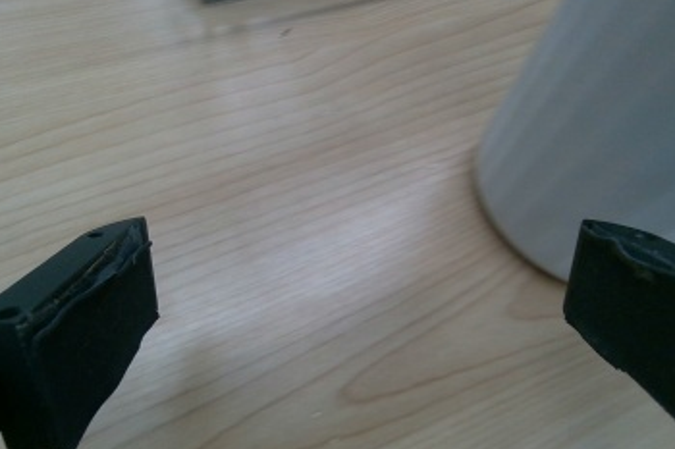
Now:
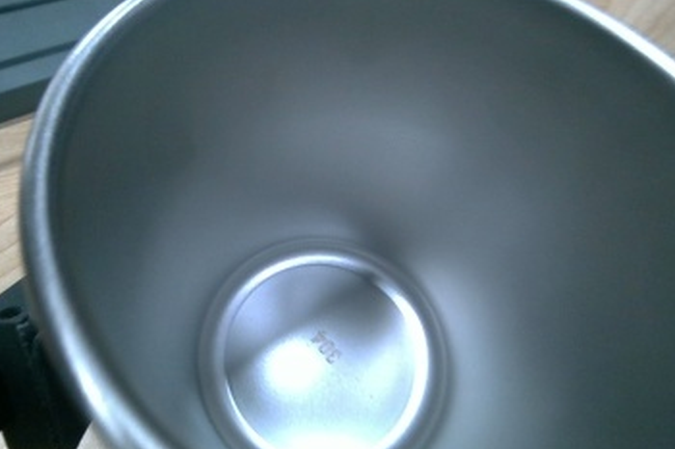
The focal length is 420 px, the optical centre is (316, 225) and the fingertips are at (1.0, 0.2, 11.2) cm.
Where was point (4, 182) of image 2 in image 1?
[303, 27]
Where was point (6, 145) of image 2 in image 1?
[303, 1]
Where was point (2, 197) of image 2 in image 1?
[304, 38]
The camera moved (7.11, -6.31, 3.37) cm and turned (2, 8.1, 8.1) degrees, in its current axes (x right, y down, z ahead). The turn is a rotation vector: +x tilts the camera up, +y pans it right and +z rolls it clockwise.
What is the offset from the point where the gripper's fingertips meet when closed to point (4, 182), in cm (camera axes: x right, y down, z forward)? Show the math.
Match in image 1: (303, 27)
Lens distortion: small
With the camera's turn undone = (303, 27) rotated by (-2, -8.1, -8.1) degrees = (217, 49)
Disparity in x = 217 − 4 = 213 px
Pixels from centre = 217 − 316 = -99 px
Depth = (focal length × move right − pixels from centre × move ahead) ÷ disparity = (420 × 7.11 − (-99) × 3.37) ÷ 213 = (2986.2 − (-333.63)) ÷ 213 = 3319.83 ÷ 213 = 15.6 cm
Right of the camera = (x − centre x) × depth ÷ focal length = (4 − 316) × 15.6 ÷ 420 = -11.6 cm
Down from the camera = (y − centre y) × depth ÷ focal length = (182 − 225) × 15.6 ÷ 420 = -1.6 cm
Offset = (right, down, depth) − fingertips = (-11.6, -1.6, 15.6) − (1.0, 0.2, 11.2) = (-12.6, -1.8, 4.4) cm
Between the fingers? no
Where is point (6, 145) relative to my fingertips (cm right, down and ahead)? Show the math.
Match in image 1: (303, 1)
Lens distortion: small
With the camera's turn undone = (303, 1) rotated by (-2, -8.1, -8.1) degrees = (213, 24)
Disparity in x = 213 − 6 = 207 px
Pixels from centre = 213 − 316 = -103 px
Depth = (focal length × move right − pixels from centre × move ahead) ÷ disparity = (420 × 7.11 − (-103) × 3.37) ÷ 207 = (2986.2 − (-347.11)) ÷ 207 = 3333.31 ÷ 207 = 16.1 cm
Right of the camera = (x − centre x) × depth ÷ focal length = (6 − 316) × 16.1 ÷ 420 = -11.9 cm
Down from the camera = (y − centre y) × depth ÷ focal length = (145 − 225) × 16.1 ÷ 420 = -3.1 cm
Offset = (right, down, depth) − fingertips = (-11.9, -3.1, 16.1) − (1.0, 0.2, 11.2) = (-12.9, -3.3, 4.9) cm
Between the fingers? no
